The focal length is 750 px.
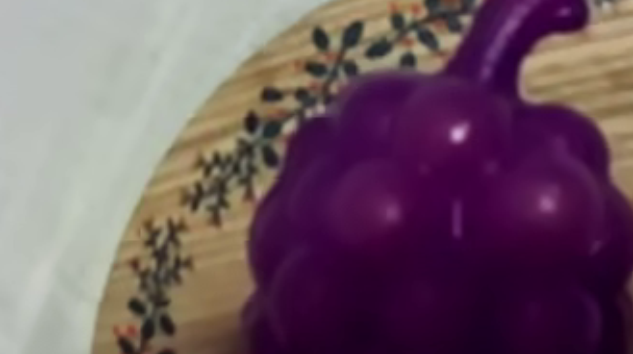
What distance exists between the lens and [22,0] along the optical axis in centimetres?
30.1

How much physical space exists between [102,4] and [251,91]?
3.44 inches

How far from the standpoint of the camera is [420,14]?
0.23 metres

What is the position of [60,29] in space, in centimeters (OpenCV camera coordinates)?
(-10.6, -6.1, 29.1)

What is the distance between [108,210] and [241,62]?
73 mm

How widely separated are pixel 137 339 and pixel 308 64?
0.11 metres

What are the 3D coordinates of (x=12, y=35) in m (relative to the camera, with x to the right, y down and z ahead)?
(-0.132, -0.062, 0.300)

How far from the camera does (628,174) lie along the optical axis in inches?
8.34

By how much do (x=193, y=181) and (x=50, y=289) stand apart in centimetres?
7.9

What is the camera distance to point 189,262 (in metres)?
0.24

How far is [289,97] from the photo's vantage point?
24.0 centimetres

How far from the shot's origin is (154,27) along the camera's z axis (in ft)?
0.90

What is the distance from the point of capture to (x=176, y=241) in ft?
0.81

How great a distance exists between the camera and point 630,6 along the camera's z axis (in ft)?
0.69

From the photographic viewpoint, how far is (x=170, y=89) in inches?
10.58

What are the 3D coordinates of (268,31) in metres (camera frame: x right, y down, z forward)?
(-0.017, -0.051, 0.260)

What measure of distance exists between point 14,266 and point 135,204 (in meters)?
0.06
